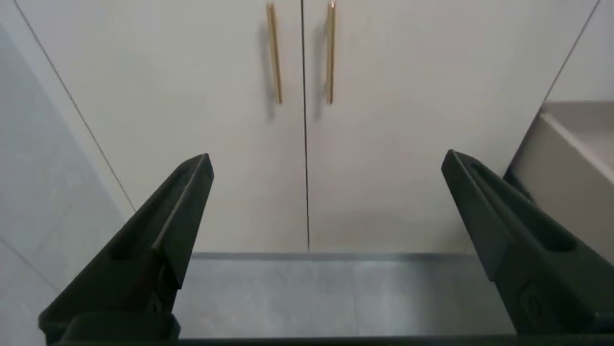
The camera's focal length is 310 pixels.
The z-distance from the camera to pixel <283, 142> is 57.2 centimeters.
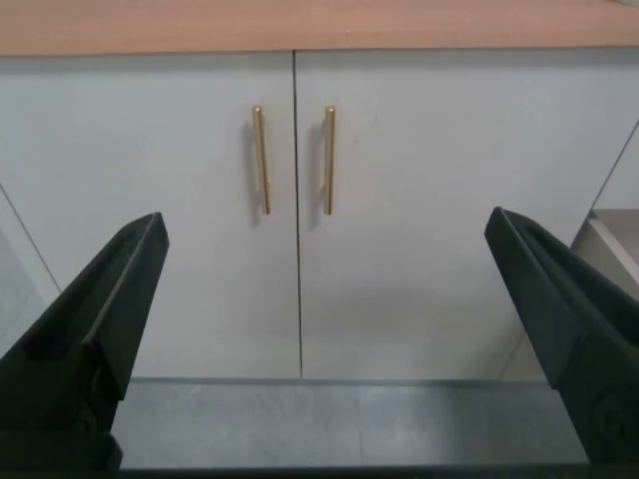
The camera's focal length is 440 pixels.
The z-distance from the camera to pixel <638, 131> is 52.2 centimeters.
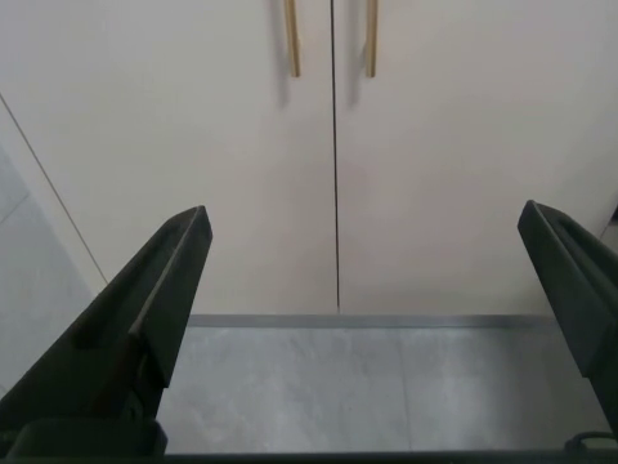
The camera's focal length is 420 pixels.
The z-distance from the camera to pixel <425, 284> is 68.8 centimeters.
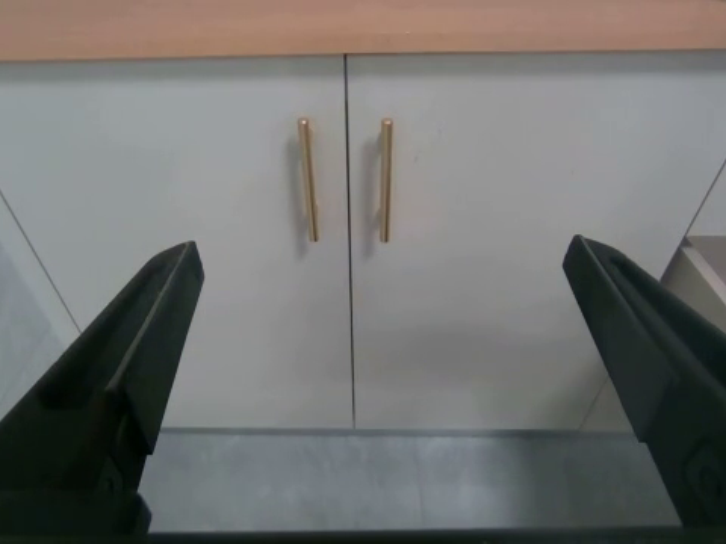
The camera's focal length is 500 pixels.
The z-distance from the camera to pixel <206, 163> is 50.8 centimeters.
